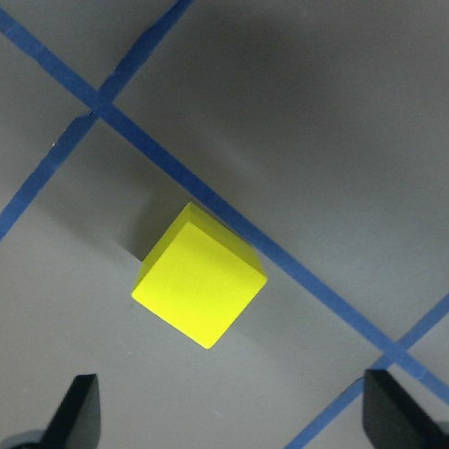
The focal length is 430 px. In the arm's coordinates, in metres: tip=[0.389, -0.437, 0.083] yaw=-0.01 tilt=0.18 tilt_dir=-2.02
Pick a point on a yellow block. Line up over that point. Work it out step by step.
Yellow block: at (201, 275)
Where the gripper would land: (227, 326)
Error right in the image ≈ -0.012 m
Error up in the image ≈ 0.025 m
Image right, in the arm's axes = (cos(yaw), sin(yaw)) = (cos(-0.01), sin(-0.01)) = (1.000, -0.010)
Image up, in the arm's axes = (-sin(yaw), cos(yaw)) = (0.010, 1.000)
Move = error right * image right + error up * image up = -0.012 * (1.000, -0.010) + 0.025 * (0.010, 1.000) = (-0.012, 0.025) m
New position = tip + move = (0.389, -0.437) + (-0.012, 0.025) = (0.377, -0.412) m
Length of the move = sqrt((-0.012)^2 + 0.025^2) = 0.028 m
Lined up before the move (within 0.02 m)? 0.028 >= 0.02, so no
